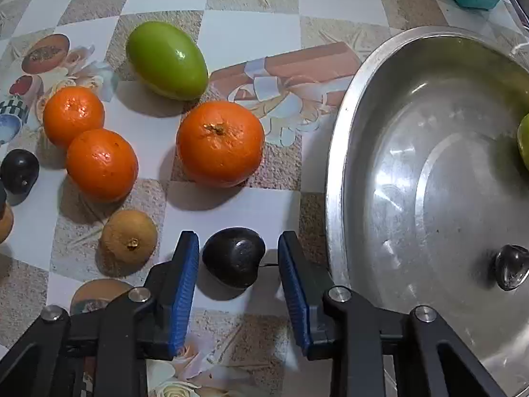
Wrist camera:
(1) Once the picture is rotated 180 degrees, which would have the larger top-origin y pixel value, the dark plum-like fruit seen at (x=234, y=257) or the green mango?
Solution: the green mango
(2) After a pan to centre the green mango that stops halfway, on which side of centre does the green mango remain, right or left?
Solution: left
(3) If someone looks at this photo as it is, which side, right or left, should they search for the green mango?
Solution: left
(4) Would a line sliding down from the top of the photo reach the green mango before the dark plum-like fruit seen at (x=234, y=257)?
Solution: yes
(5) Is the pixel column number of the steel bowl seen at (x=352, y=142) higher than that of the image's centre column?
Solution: yes
